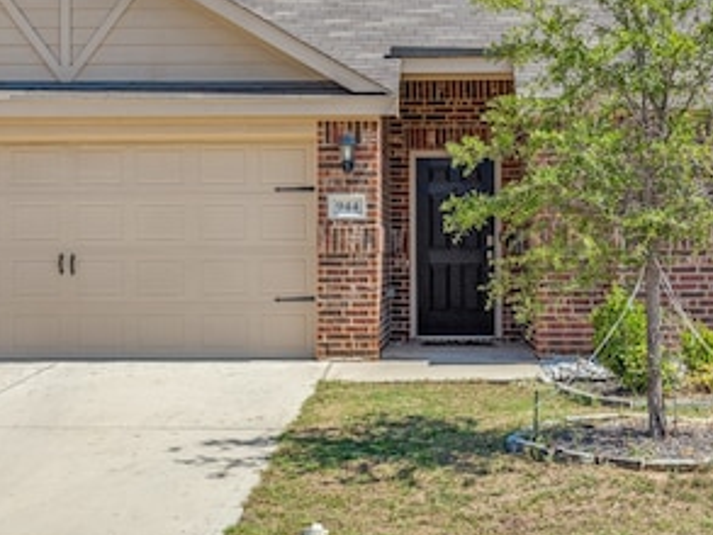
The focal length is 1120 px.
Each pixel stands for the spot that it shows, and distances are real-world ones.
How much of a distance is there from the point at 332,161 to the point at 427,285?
255cm

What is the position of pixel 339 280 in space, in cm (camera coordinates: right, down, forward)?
(-17, 13, 1146)

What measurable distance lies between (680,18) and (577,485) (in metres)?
3.25

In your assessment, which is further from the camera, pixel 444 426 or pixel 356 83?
pixel 356 83

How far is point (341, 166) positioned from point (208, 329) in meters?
2.21

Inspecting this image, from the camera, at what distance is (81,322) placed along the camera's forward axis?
1180cm

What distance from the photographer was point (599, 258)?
7429mm

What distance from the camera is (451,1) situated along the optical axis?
14127 mm

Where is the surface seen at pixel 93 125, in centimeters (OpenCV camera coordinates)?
(-271, -148, 1164)

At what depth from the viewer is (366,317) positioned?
37.9 feet

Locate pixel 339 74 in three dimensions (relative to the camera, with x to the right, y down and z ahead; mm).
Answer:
(-170, -1957, 11267)

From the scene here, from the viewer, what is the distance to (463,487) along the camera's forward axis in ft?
22.6

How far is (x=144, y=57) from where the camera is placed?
11.8 m

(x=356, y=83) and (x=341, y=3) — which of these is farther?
(x=341, y=3)

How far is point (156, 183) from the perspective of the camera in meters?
11.7

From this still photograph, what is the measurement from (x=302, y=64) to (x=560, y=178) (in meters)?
4.75

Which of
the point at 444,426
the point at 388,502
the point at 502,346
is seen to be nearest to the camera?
the point at 388,502

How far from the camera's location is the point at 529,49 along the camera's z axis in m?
7.67

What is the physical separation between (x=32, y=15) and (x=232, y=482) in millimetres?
6684

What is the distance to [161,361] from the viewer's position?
11697 mm

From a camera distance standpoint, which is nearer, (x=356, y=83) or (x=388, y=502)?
(x=388, y=502)

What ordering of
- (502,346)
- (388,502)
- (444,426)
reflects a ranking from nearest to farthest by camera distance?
(388,502) → (444,426) → (502,346)

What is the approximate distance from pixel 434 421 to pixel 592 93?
2.83 metres
